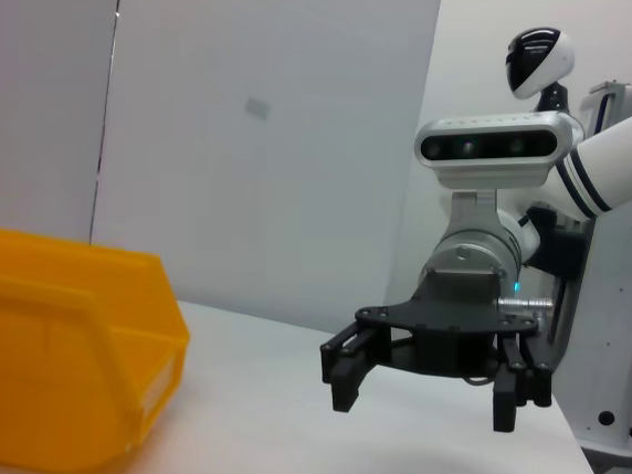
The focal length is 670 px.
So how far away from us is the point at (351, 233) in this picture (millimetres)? 870 mm
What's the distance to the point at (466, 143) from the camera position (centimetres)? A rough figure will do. 46 cm
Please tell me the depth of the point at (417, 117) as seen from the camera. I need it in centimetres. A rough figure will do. 85 cm
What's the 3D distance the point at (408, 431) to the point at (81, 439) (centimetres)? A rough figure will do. 28 cm
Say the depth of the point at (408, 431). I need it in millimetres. 575 mm
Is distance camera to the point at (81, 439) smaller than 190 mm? No
